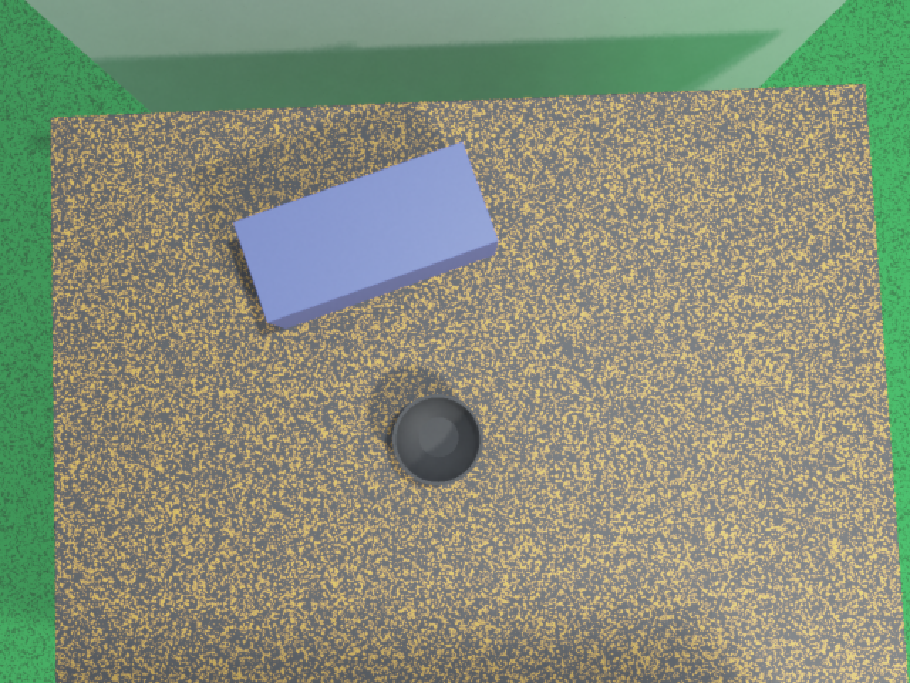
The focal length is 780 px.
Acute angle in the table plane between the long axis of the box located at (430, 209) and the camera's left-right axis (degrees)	20
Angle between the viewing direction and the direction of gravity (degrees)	3
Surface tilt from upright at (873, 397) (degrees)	90
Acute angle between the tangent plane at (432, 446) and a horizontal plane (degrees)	1
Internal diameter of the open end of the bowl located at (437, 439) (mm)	90
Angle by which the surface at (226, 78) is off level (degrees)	90
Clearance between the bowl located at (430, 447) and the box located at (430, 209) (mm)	125
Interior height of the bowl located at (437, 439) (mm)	39
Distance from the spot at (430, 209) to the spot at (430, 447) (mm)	264
